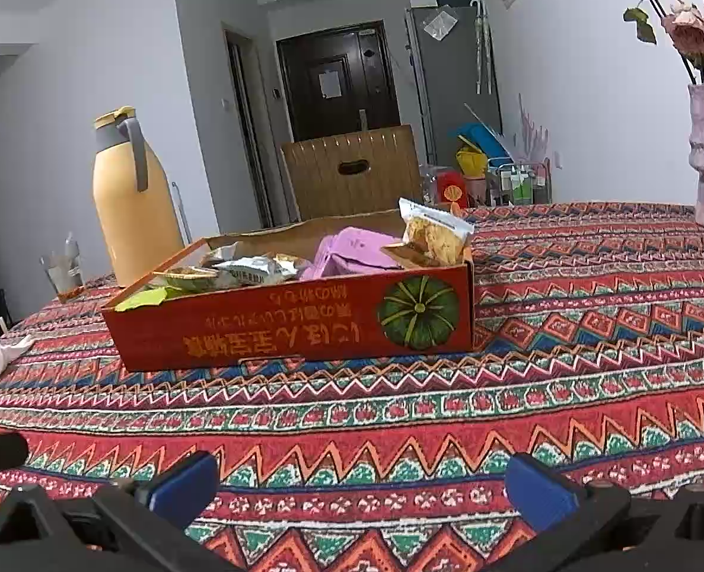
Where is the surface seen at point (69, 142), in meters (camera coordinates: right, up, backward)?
(-2.132, 1.177, -2.751)

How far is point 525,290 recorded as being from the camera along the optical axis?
41.3 centimetres

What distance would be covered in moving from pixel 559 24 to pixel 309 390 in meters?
1.78

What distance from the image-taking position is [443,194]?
2.01 m

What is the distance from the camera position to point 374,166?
1.29 meters

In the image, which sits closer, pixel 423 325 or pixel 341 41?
pixel 423 325

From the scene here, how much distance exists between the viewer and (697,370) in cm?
24.0

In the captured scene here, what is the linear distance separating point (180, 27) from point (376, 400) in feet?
10.14

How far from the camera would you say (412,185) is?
51.09 inches

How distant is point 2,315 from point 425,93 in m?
3.05

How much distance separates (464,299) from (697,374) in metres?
0.18

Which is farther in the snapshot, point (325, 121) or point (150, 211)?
point (325, 121)

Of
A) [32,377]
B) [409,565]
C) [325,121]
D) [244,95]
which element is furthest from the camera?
[325,121]

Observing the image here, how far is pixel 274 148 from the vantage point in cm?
425.6

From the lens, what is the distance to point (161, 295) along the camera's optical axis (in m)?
0.35

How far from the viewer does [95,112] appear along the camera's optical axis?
2.67m

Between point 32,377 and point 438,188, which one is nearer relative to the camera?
point 32,377

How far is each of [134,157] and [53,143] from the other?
9.993 ft

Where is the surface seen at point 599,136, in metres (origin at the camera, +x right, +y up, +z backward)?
(0.834, 0.544, -1.286)

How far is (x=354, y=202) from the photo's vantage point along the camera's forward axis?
1.29 m

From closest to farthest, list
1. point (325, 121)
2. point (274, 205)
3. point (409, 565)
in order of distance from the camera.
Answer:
point (409, 565), point (274, 205), point (325, 121)

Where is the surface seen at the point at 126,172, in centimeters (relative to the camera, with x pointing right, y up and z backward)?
(-37.1, 20.0, -64.9)

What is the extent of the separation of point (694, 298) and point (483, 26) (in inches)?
118.16
